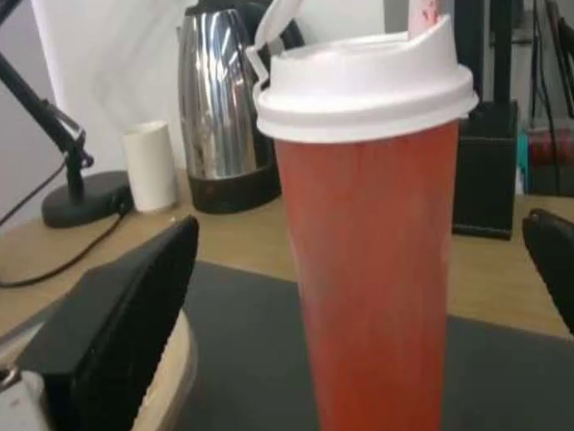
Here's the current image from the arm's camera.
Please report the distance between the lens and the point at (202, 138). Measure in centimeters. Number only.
58.5
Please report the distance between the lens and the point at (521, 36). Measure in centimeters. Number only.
131.2
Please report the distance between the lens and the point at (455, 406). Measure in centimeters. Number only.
26.8
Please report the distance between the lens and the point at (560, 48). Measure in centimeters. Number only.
197.5
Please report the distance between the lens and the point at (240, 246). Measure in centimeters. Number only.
51.7
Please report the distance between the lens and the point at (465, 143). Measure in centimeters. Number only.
42.3
